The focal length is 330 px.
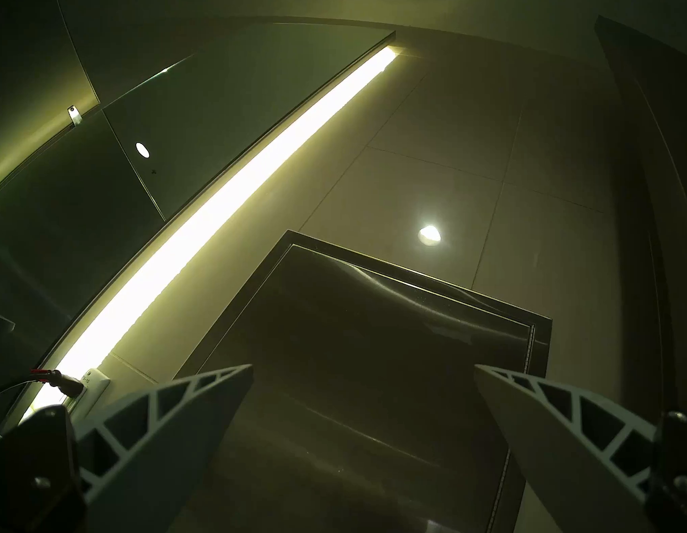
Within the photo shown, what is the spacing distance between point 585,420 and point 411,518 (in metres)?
0.32

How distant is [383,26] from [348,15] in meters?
0.18

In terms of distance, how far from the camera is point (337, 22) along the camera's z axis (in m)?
1.35

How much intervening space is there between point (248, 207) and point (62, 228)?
0.35 meters

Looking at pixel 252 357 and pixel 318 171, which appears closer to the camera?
pixel 252 357

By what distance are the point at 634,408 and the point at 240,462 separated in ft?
1.62

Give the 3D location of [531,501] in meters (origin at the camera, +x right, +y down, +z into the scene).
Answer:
(0.201, 0.254, 0.299)

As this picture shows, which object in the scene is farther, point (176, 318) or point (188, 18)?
point (188, 18)

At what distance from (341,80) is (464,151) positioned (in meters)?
0.41

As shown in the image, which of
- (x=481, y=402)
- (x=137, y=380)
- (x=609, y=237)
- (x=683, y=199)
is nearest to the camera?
(x=683, y=199)

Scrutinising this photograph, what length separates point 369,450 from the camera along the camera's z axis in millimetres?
346

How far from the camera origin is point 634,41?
0.58 meters

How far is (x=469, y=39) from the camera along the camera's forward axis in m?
1.17

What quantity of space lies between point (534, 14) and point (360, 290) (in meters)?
1.31

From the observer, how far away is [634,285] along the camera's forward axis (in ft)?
1.50

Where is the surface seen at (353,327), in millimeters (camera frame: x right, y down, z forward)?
(13, 82, 445)

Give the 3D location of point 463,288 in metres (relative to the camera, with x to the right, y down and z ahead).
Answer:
(0.177, 0.032, 0.473)

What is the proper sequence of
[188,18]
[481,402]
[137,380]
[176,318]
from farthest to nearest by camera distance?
[188,18] → [176,318] → [137,380] → [481,402]

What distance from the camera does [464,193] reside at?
0.61 meters

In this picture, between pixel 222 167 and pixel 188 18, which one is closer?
pixel 222 167

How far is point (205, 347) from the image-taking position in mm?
439

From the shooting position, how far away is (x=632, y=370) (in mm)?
375

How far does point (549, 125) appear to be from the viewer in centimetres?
76.1
